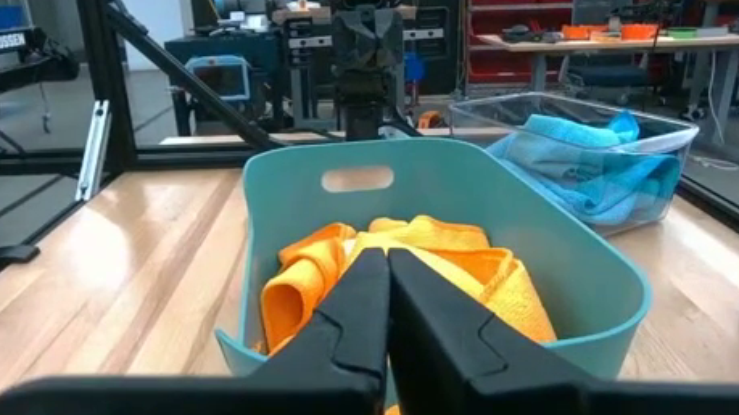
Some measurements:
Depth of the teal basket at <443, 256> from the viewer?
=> 31.2 centimeters
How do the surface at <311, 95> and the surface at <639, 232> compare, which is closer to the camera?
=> The surface at <639, 232>
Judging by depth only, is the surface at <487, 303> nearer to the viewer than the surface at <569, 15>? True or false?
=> True
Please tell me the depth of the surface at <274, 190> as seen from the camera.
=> 41.8 centimeters
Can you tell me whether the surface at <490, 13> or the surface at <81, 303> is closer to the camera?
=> The surface at <81, 303>
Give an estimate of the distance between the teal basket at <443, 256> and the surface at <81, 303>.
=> 31.5 centimeters
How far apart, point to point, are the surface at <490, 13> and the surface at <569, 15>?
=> 55.2 centimeters
